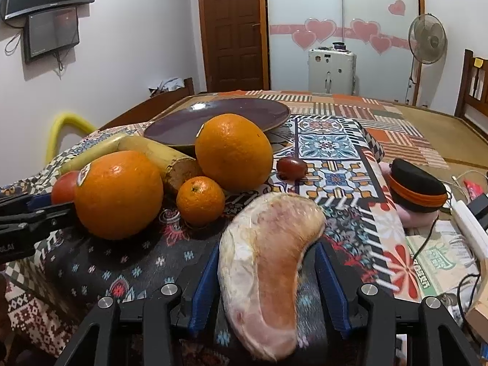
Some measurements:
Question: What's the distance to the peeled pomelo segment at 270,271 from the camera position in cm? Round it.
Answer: approx. 10 cm

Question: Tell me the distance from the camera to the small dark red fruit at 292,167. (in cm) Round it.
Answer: approx. 19 cm

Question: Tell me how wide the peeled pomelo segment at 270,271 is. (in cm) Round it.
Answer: approx. 4 cm

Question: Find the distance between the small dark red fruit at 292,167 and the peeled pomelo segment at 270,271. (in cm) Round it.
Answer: approx. 11 cm

